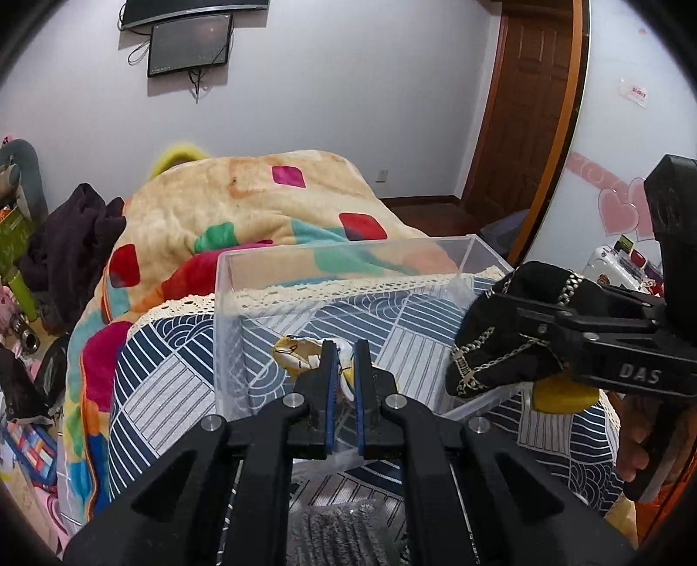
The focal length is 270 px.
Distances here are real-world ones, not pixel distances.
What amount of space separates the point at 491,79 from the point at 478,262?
2.214 m

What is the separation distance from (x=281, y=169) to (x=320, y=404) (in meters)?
0.689

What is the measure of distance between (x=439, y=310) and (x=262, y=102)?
4.492ft

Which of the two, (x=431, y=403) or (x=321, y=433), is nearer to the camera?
(x=321, y=433)

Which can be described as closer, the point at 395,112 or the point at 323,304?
the point at 323,304

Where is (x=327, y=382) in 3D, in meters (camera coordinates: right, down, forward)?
(-0.008, 0.035, 0.087)

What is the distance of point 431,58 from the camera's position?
50.04 inches

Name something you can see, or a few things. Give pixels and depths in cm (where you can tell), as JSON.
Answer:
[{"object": "clear plastic bin", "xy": [227, 305]}, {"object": "colourful blanket", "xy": [262, 205], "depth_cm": 53.3}, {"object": "black cloth", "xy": [492, 344], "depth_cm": 15.2}, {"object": "plastic bag", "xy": [340, 536]}]

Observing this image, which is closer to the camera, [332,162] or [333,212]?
[333,212]

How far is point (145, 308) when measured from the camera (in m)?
0.358

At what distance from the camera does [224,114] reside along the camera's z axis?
3.431ft

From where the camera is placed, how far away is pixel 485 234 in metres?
1.660

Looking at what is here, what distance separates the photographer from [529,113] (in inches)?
50.86

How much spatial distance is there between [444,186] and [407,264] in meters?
2.162

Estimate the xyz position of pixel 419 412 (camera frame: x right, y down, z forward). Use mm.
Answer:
(20, 38, 69)

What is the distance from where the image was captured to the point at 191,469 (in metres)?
0.044

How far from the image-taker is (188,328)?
21.6cm

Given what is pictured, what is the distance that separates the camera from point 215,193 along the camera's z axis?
54.8cm
